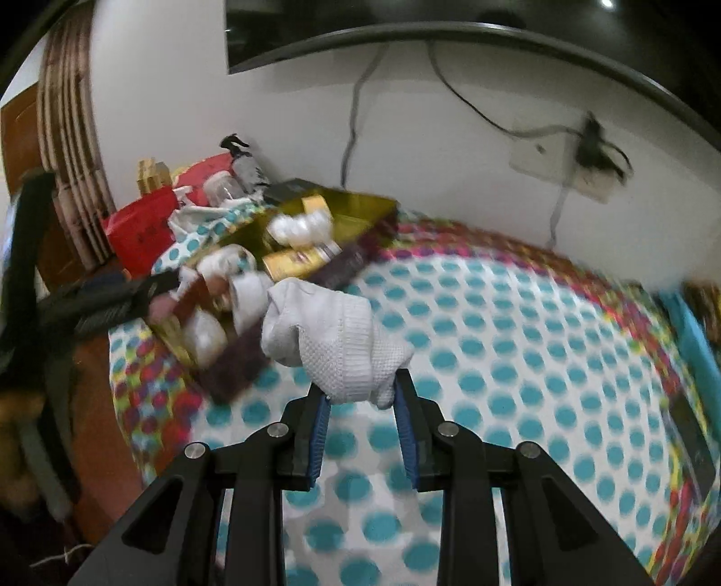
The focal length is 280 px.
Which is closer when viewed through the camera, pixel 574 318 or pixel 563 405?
pixel 563 405

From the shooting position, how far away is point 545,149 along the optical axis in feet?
0.949

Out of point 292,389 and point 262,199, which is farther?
point 262,199

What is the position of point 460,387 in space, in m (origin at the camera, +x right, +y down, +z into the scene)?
(0.083, 0.068, 0.211)

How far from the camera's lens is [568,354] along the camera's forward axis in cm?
22.3

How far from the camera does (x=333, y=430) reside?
0.621ft

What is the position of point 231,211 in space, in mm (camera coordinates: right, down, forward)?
(-252, -185, 483)

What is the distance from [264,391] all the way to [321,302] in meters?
0.138

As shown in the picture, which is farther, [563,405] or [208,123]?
[208,123]

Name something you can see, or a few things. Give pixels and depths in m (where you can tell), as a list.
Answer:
- tray (360, 205): 0.404 m
- white sock (337, 333): 0.106 m
- wall socket (563, 167): 0.287 m
- blue cloth (694, 333)
- phone (688, 432)

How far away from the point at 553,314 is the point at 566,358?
0.066m

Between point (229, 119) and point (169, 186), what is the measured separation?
26.3 centimetres

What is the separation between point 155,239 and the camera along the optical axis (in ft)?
1.378

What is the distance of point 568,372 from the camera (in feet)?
0.681

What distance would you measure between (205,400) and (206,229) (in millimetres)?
343

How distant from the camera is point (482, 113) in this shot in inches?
12.26

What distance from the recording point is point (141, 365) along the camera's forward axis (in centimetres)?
22.7

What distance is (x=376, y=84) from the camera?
0.359 meters
